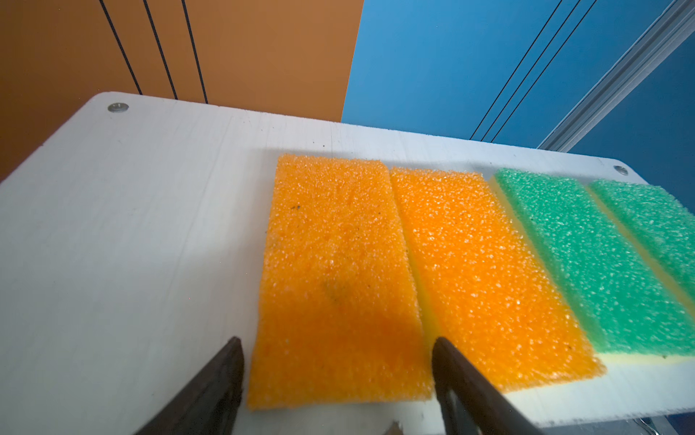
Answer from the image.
If the orange-topped sponge located at (341, 348) slid into the shelved orange sponge located at (493, 304), which way would the shelved orange sponge located at (493, 304) get knocked from the camera's view, right or left? Answer: Right.
If the gripper swept sideways toward the shelved orange sponge located at (493, 304), which of its sides, left or right, would the gripper reach first, as seen from the camera? Answer: Left.
